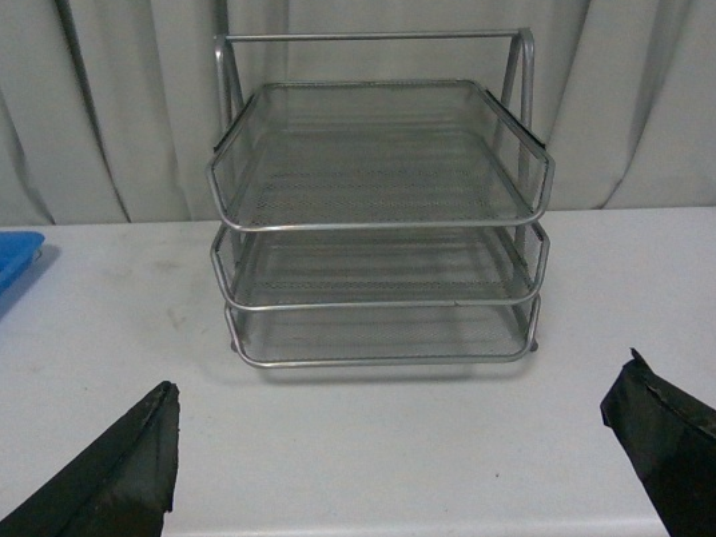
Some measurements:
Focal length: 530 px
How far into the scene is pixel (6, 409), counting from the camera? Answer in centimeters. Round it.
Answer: That's 44 cm.
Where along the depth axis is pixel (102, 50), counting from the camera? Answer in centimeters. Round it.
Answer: Its depth is about 58 cm.
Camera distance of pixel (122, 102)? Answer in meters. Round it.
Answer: Pixel (122, 102) sits about 0.62 m away.
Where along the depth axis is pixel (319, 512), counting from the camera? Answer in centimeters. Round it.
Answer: 37 cm, roughly.
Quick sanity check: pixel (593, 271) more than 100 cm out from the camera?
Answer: no
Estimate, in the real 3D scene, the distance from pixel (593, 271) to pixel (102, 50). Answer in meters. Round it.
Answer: About 0.61 m.
